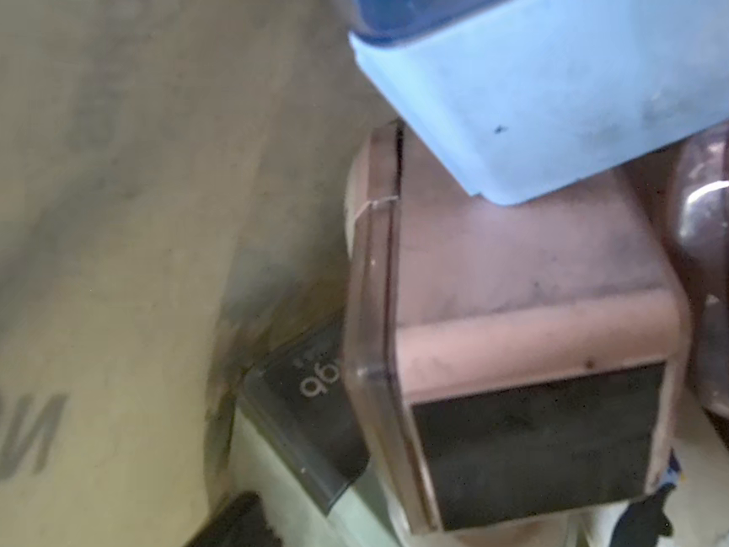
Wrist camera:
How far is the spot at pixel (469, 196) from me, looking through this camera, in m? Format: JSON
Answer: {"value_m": 0.10}
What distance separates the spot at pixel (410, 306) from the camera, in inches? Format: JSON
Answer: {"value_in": 4}
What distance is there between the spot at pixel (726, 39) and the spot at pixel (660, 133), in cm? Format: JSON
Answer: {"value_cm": 2}
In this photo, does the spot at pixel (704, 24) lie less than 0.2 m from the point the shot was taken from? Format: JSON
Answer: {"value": true}
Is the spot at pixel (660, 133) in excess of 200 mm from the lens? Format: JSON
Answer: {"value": false}
